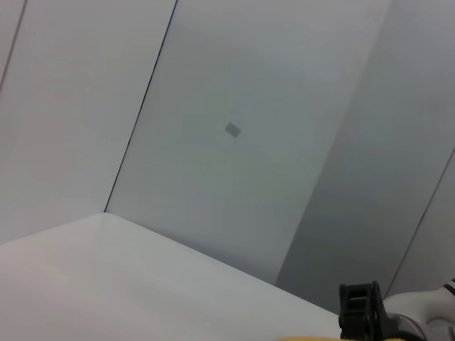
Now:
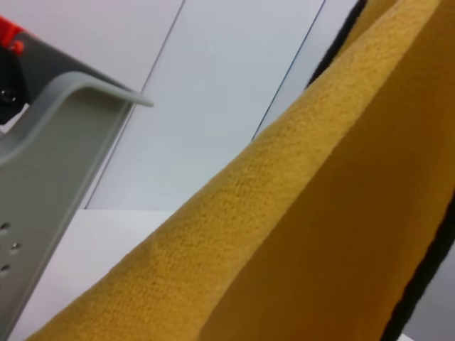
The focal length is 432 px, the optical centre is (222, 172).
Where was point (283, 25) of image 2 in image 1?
[143, 20]
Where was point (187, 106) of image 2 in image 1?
[51, 126]
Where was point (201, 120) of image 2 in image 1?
[71, 134]
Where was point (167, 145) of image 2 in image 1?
[36, 170]
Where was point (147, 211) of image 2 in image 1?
[29, 238]
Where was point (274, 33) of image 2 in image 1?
[135, 29]
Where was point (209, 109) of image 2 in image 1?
[78, 122]
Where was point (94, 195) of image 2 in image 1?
out of view
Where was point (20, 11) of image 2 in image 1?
out of view
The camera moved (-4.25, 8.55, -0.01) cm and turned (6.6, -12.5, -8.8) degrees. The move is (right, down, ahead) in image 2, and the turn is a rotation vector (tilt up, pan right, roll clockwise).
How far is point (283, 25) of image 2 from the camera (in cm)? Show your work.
In image 1: (143, 20)
Lens distortion: small
Without the rotation = (143, 20) rotated by (-6.6, 12.5, 8.8) degrees = (258, 73)
Disparity in y = 73 − 25 = 48 px
Pixels from centre = 73 − 172 = -99 px
Depth = (focal length × move down − pixels from centre × move ahead) ÷ disparity = (432 × 8.55 − (-99) × (-0.01)) ÷ 48 = (3693.6 − 0.99) ÷ 48 = 3692.61 ÷ 48 = 76.9 cm
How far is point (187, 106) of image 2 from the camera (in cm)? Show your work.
In image 1: (51, 126)
Lens distortion: small
Without the rotation = (51, 126) rotated by (-6.6, 12.5, 8.8) degrees = (158, 160)
Disparity in y = 160 − 106 = 54 px
Pixels from centre = 160 − 172 = -12 px
Depth = (focal length × move down − pixels from centre × move ahead) ÷ disparity = (432 × 8.55 − (-12) × (-0.01)) ÷ 54 = (3693.6 − 0.12) ÷ 54 = 3693.48 ÷ 54 = 68.4 cm
